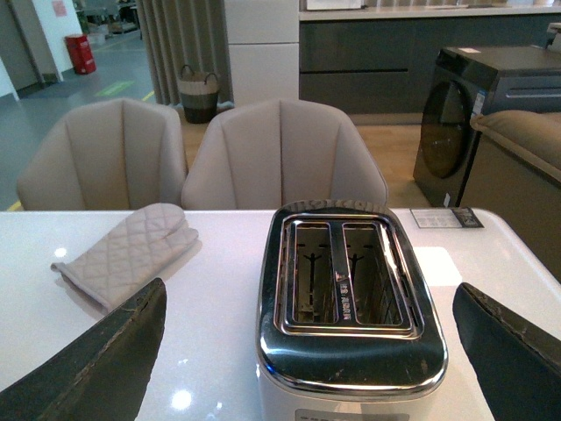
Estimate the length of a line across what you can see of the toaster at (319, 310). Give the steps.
Actual size ~ 14.9 cm
Endpoints: (257, 310), (436, 310)
Size in pixels = 436 - 257 = 179 px
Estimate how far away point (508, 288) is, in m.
0.570
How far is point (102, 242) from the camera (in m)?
0.625
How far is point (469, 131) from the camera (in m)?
1.648
